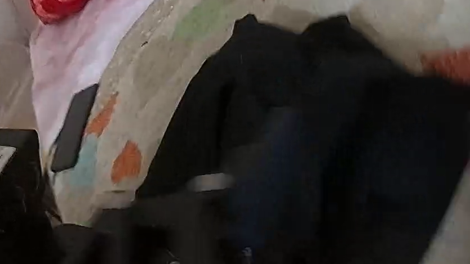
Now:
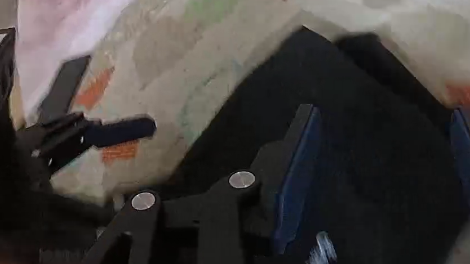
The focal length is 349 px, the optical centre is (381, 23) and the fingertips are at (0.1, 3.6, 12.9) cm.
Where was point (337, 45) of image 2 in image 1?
[307, 32]
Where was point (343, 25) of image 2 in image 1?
[318, 12]
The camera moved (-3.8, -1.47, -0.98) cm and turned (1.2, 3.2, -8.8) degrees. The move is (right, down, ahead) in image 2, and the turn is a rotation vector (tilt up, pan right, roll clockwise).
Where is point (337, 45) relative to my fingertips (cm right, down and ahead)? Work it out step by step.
Same point in image 1: (307, 32)
Lens distortion: small
Corrected for the turn = (307, 32) rotated by (-1.2, -3.2, 8.8) degrees = (285, 26)
Shift in x = 285 - 337 = -52 px
Pixels from centre = 285 - 381 = -96 px
Depth = (focal length · move right - pixels from centre · move ahead) / shift = (349 · (-3.8) - (-96) · (-0.98)) / (-52) = (-1326.2 - 94.08) / (-52) = -1420.28 / (-52) = 27.3 cm
Right of the camera = (x - centre x) · depth / focal length = (337 - 381) · 27.3 / 349 = -3.4 cm
Down from the camera = (y - centre y) · depth / focal length = (45 - 23) · 27.3 / 349 = 1.7 cm
From the fingertips = (right, down, depth) - fingertips = (-3.4, 1.7, 27.3) - (0.1, 3.6, 12.9) = (-3.5, -1.9, 14.4) cm
Would the fingertips close on that exact spot? no
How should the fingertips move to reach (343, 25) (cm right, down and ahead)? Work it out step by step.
Same point in image 1: (318, 12)
Lens distortion: small
Corrected for the turn = (318, 12) rotated by (-1.2, -3.2, 8.8) degrees = (300, 8)
Shift in x = 300 - 343 = -43 px
Pixels from centre = 300 - 381 = -81 px
Depth = (focal length · move right - pixels from centre · move ahead) / shift = (349 · (-3.8) - (-81) · (-0.98)) / (-43) = (-1326.2 - 79.38) / (-43) = -1405.58 / (-43) = 32.7 cm
Right of the camera = (x - centre x) · depth / focal length = (343 - 381) · 32.7 / 349 = -3.6 cm
Down from the camera = (y - centre y) · depth / focal length = (25 - 23) · 32.7 / 349 = 0.2 cm
From the fingertips = (right, down, depth) - fingertips = (-3.6, 0.2, 32.7) - (0.1, 3.6, 12.9) = (-3.7, -3.4, 19.8) cm
Would the fingertips close on that exact spot? no
